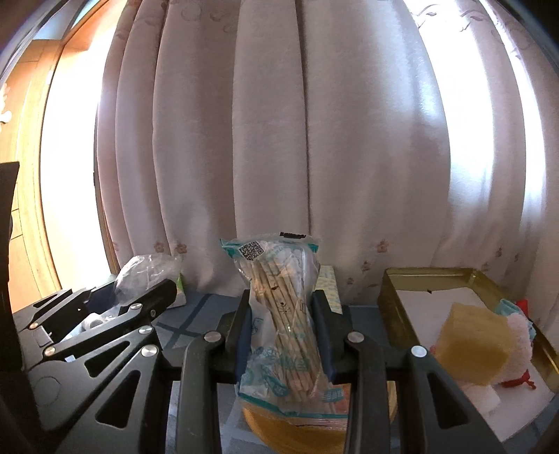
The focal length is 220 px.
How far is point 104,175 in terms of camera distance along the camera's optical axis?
25.5 cm

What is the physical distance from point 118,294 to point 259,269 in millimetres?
116

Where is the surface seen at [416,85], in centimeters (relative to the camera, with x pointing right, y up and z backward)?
(16.3, 18.8, -16.8)

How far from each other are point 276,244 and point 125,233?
0.333 meters

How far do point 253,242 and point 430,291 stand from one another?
12.53 inches

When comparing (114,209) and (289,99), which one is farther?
(114,209)

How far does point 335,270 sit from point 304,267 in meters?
0.200

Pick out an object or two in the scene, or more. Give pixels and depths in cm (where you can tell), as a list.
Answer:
- gold tray (392, 294): 23.2 cm
- pink plush toy (517, 335)
- round yellow tin (297, 429)
- yellow sponge (472, 341)

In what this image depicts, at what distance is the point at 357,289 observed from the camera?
29.5 centimetres

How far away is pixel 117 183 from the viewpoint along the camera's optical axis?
0.271 metres

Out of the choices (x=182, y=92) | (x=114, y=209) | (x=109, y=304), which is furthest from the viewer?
(x=114, y=209)

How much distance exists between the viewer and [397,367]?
60mm

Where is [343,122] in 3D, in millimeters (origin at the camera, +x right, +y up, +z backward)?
(72, 139, -218)

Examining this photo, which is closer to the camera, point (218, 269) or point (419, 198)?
point (419, 198)

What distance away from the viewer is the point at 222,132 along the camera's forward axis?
23.9 centimetres

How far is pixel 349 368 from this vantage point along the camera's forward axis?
2.43 inches

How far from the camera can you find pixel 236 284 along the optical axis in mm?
325

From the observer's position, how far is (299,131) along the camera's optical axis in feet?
0.758
